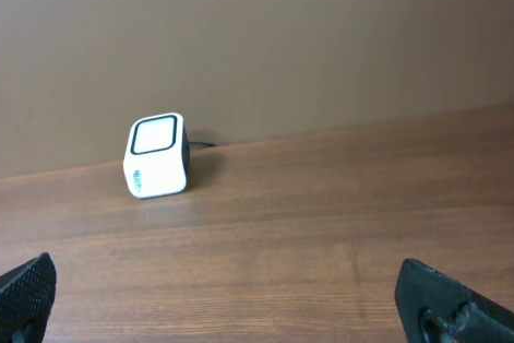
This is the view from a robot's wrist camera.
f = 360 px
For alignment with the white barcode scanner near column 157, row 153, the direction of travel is left.
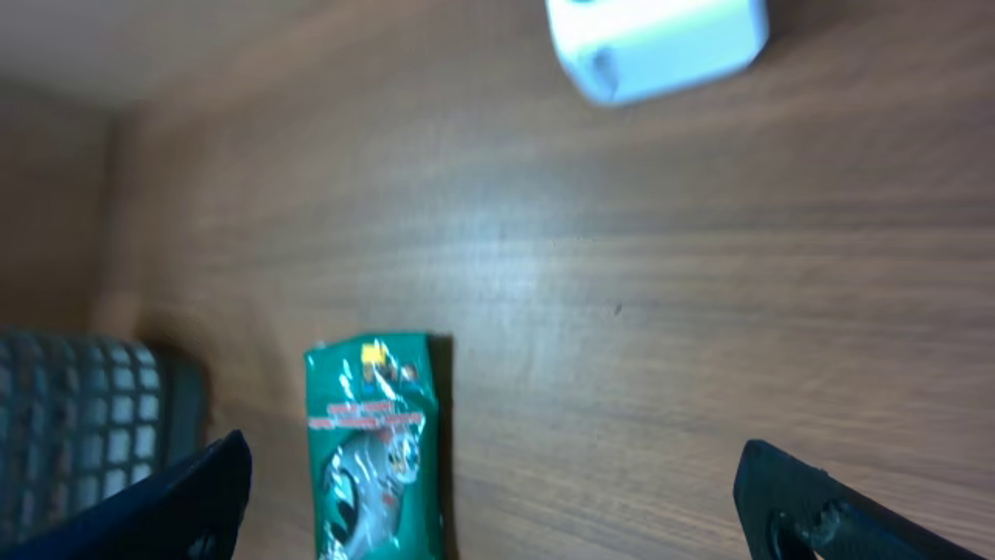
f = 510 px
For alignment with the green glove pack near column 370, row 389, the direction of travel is left.
